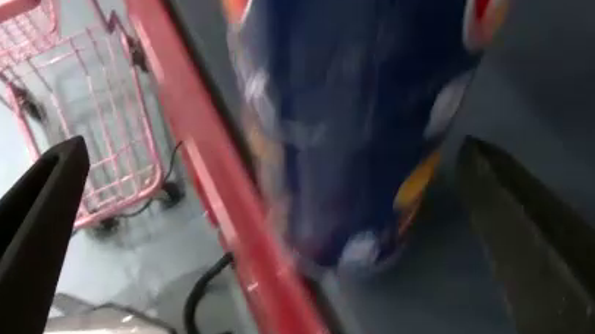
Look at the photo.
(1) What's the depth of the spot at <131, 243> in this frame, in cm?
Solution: Looks like 121.3 centimetres.
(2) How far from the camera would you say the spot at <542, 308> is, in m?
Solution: Somewhere near 0.095 metres.
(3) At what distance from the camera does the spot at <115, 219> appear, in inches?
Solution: The depth is 48.8 inches.
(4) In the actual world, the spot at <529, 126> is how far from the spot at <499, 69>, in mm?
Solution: Straight line: 38 millimetres.
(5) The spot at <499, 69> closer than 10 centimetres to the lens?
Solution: No.
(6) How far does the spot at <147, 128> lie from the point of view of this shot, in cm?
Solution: Maybe 132.3 centimetres.
